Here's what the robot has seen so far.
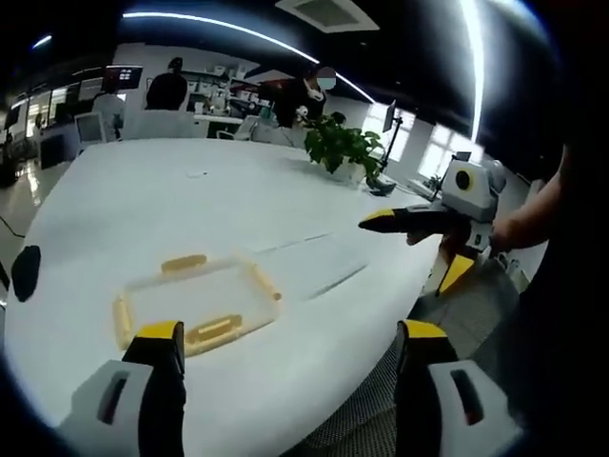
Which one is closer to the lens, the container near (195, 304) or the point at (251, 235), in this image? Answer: The container near (195, 304)
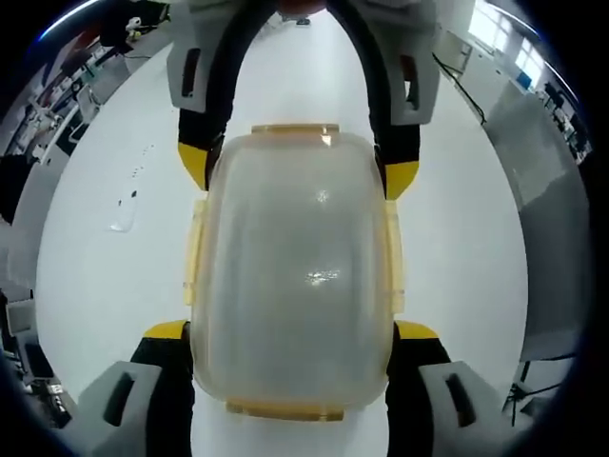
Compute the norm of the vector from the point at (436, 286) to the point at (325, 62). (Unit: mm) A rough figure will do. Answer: 407 millimetres
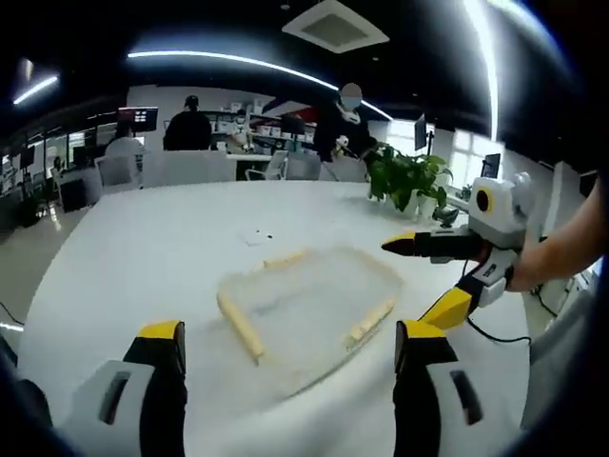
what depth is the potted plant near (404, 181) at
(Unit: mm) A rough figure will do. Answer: 646 millimetres
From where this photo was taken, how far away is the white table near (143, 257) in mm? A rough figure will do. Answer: 275 millimetres
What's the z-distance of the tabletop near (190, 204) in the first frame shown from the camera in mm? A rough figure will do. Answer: 371 millimetres
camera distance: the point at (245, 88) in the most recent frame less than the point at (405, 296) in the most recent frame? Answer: No
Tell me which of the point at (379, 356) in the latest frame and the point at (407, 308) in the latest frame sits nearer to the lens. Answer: The point at (379, 356) in the latest frame
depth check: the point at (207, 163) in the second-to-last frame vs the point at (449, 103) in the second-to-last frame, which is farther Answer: The point at (449, 103) in the second-to-last frame
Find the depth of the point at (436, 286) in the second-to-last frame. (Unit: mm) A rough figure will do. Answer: 154 millimetres
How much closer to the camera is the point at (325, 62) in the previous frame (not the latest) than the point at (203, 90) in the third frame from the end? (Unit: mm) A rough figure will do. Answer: 3582 millimetres
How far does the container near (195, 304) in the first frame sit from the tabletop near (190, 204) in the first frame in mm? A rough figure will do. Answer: 244 millimetres
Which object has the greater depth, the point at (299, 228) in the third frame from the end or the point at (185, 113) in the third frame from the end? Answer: The point at (185, 113) in the third frame from the end
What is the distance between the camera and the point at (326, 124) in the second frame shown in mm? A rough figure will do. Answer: 222 millimetres
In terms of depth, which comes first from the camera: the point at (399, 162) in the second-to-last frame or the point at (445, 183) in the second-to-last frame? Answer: The point at (399, 162) in the second-to-last frame
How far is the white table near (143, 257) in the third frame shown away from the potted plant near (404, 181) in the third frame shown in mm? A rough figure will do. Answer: 788 millimetres
